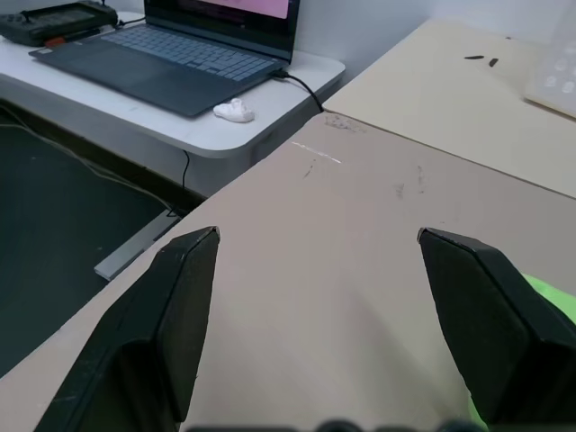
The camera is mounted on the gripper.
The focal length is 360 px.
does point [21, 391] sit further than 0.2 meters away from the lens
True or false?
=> False
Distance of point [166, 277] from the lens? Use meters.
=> 0.071 meters
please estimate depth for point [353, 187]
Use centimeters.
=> 22.1 centimeters
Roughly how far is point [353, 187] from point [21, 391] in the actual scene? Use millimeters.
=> 182 millimeters
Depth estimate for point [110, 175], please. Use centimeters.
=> 117.6 centimeters
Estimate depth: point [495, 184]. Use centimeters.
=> 24.1 centimeters
